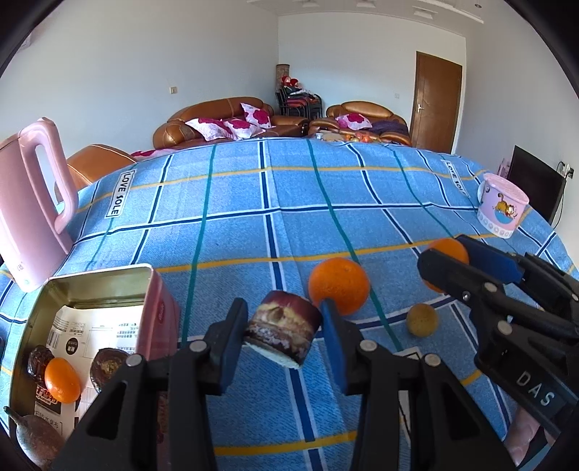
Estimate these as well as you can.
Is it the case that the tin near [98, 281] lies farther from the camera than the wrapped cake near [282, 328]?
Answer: Yes.
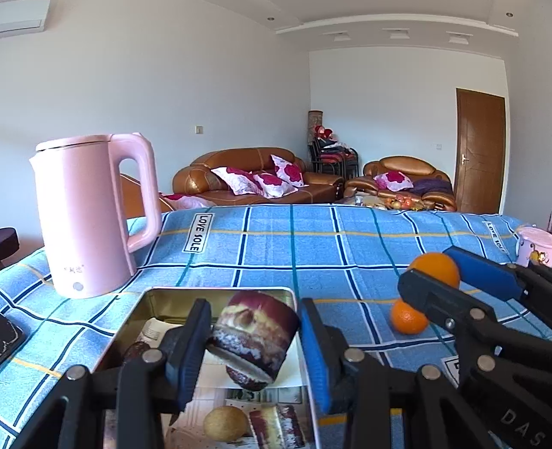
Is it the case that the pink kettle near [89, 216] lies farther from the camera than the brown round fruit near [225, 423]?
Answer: Yes.
